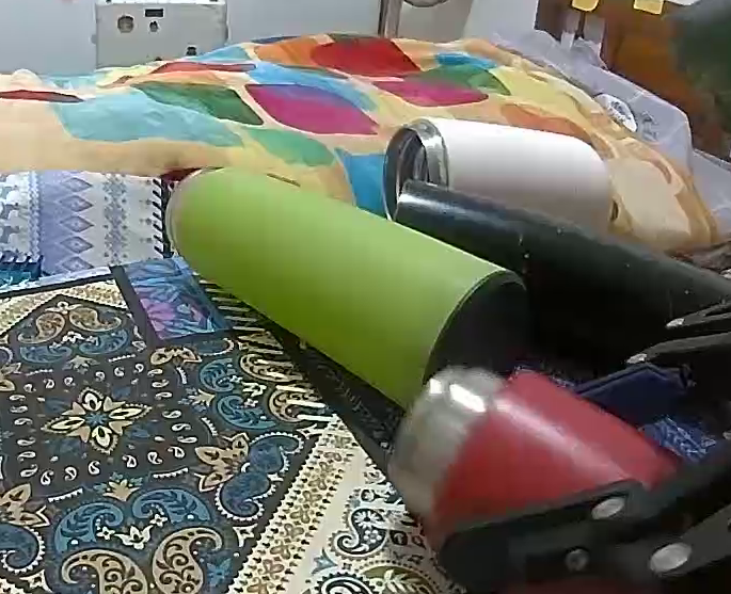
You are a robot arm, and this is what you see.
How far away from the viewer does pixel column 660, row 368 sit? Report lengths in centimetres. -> 18.7 cm
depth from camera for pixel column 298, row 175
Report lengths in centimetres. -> 65.0 cm
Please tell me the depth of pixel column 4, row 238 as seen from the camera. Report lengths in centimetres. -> 43.6 cm
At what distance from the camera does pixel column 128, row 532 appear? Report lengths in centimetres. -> 17.6 cm
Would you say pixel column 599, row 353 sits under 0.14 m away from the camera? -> No
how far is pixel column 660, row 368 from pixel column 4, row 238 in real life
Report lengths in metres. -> 0.438 m
